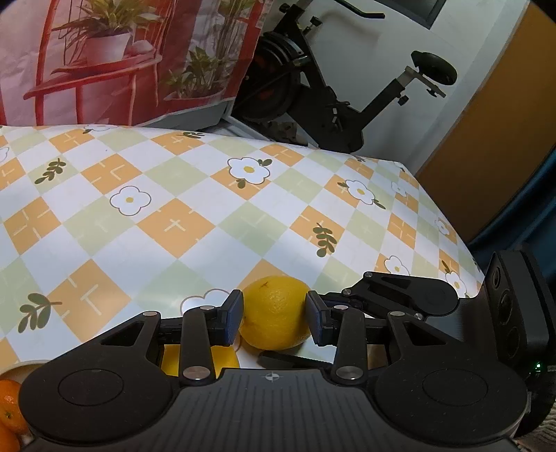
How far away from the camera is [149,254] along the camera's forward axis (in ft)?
0.670

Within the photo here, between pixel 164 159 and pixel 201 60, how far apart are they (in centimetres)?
75.4

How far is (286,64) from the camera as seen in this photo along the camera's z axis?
992 mm

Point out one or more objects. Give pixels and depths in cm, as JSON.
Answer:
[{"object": "exercise bike", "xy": [327, 90], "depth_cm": 92.6}]

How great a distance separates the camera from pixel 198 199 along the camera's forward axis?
0.866 feet

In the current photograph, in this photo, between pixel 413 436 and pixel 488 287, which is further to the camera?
pixel 488 287

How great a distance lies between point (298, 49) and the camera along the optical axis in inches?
37.48

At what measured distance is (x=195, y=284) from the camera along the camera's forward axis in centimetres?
20.3

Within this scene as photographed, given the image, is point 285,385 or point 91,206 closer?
point 285,385

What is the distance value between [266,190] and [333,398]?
0.276 m

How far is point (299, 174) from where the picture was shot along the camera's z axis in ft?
1.175

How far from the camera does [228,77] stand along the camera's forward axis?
3.195ft

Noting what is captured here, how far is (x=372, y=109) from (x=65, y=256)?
44.62 inches

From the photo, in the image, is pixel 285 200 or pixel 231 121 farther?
pixel 231 121

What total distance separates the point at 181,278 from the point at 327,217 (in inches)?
7.49

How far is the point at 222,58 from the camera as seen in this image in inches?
33.60

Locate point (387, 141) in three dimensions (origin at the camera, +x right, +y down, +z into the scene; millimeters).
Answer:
(614, -504, 1237)

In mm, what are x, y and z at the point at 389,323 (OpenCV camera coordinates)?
(46, 35, 92)
